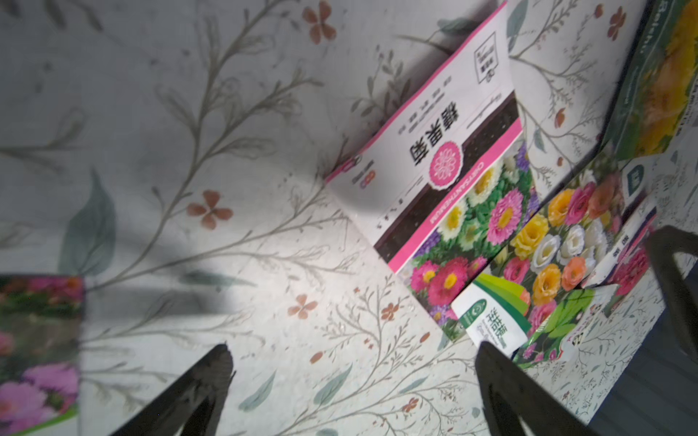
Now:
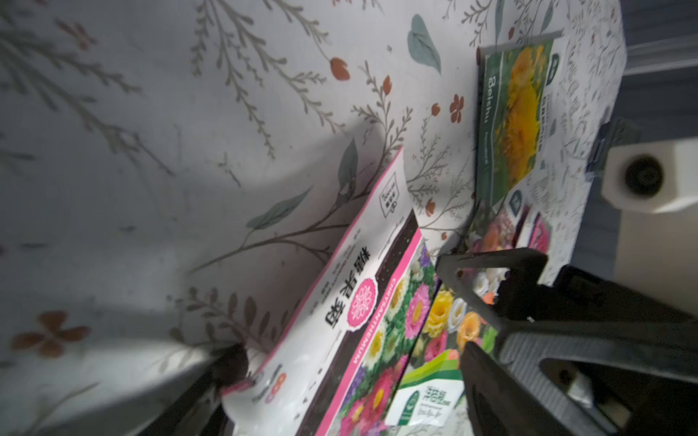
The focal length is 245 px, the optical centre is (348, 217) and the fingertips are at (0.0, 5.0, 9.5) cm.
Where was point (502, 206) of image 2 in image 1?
[621, 171]
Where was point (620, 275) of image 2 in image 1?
out of view
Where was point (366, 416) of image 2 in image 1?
[436, 287]
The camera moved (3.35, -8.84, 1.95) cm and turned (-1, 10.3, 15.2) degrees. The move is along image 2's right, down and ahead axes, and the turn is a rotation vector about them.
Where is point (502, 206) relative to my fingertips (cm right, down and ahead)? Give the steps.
Same point in image 1: (621, 171)
Lens distortion: small
Without the rotation = (621, 171) rotated by (1, -10.3, -15.2) degrees = (522, 119)
Disparity in y = 119 - 206 = -87 px
Pixels from centre = 119 - 217 = -98 px
Depth = (focal length * move down - pixels from centre * move ahead) / disparity = (245 * (-8.84) - (-98) * 1.95) / (-87) = (-2165.8 - (-191.1)) / (-87) = -1974.7 / (-87) = 22.7 cm
Right of the camera = (x - centre x) * depth / focal length = (502 - 348) * 22.7 / 245 = 14.3 cm
Down from the camera = (y - centre y) * depth / focal length = (206 - 217) * 22.7 / 245 = -1.0 cm
From the fingertips = (right, down, depth) - fingertips = (14.3, -1.0, 22.7) - (0.0, 5.0, 9.5) = (14.3, -6.0, 13.2) cm
Is that point where the fingertips would close? no
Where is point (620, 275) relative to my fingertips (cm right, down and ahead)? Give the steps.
Same point in image 1: out of view, so can't triangulate
Depth ≈ 13.4 cm
Right of the camera ≈ 14.9 cm
Down from the camera ≈ 3.0 cm
From the fingertips = (right, down, depth) - fingertips = (14.9, 3.0, 13.4) - (0.0, 5.0, 9.5) = (14.9, -2.0, 3.9) cm
Is that point where the fingertips would close? no
